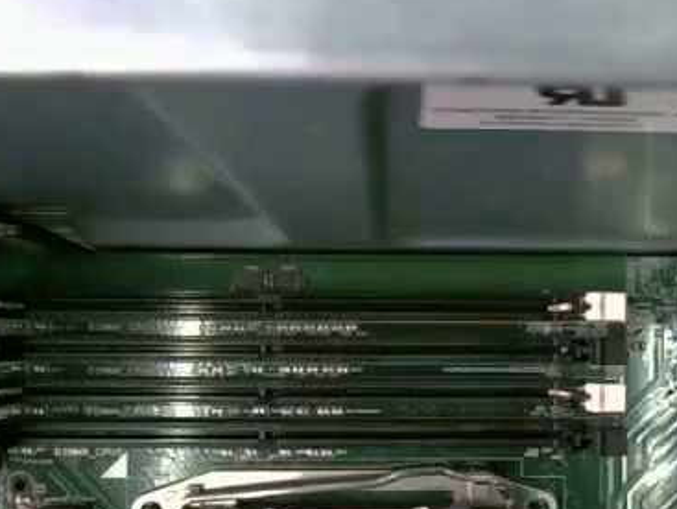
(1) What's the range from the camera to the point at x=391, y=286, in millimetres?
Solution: 179 millimetres.
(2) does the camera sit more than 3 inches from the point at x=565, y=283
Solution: Yep.
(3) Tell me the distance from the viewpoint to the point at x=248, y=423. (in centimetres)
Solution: 17.8 centimetres.
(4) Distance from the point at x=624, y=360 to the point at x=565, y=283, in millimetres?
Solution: 26 millimetres.
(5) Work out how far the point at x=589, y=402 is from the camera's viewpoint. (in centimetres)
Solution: 15.8 centimetres.
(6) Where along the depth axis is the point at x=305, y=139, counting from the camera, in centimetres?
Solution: 8.6 centimetres.
